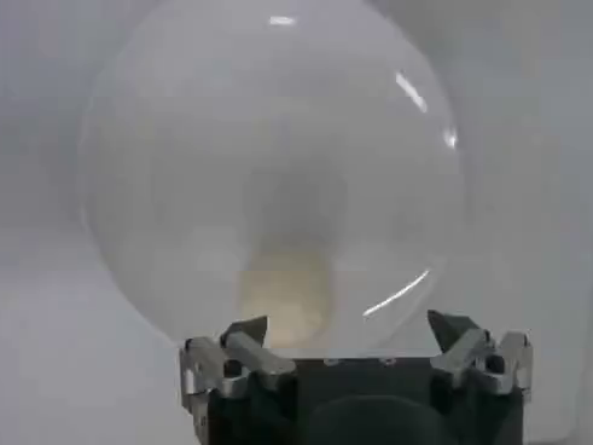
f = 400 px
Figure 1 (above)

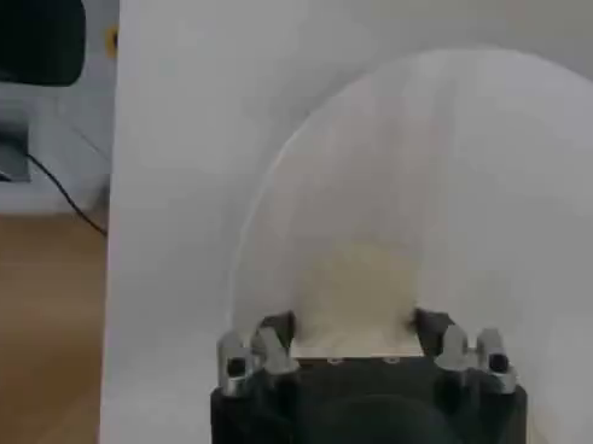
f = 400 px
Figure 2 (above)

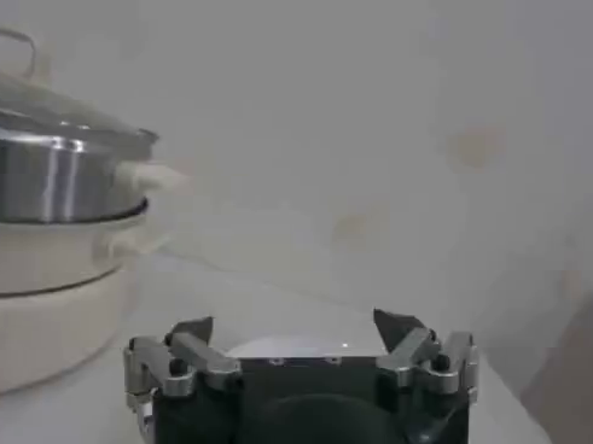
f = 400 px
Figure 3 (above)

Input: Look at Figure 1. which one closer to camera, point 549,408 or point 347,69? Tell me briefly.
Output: Between point 549,408 and point 347,69, the one more in the foreground is point 347,69.
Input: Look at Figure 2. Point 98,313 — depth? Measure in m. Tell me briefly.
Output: The estimated depth of point 98,313 from the camera is 0.992 meters.
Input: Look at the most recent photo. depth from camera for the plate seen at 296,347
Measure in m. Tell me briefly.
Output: Along the camera's viewing axis, the plate seen at 296,347 is 0.467 meters out.
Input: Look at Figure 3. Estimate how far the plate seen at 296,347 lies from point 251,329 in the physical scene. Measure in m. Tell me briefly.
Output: The Euclidean distance from point 251,329 to the plate seen at 296,347 measures 0.081 meters.
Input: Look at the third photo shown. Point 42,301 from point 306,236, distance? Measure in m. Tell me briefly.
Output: The 3D distance between point 42,301 and point 306,236 comes to 0.453 meters.
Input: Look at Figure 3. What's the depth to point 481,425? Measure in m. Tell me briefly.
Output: Looking through the camera, point 481,425 is about 0.443 meters away.
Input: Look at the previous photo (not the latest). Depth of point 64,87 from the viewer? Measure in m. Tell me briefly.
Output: The camera sees point 64,87 at a depth of 0.722 meters.
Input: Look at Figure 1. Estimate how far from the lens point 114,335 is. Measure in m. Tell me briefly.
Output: The distance from the camera to point 114,335 is 0.323 meters.
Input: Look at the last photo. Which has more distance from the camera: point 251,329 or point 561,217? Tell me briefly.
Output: Of point 561,217 and point 251,329, the one with the larger depth is point 561,217.
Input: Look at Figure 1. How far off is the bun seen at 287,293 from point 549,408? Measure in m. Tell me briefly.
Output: Point 549,408 and the bun seen at 287,293 sit about 0.328 meters from each other.
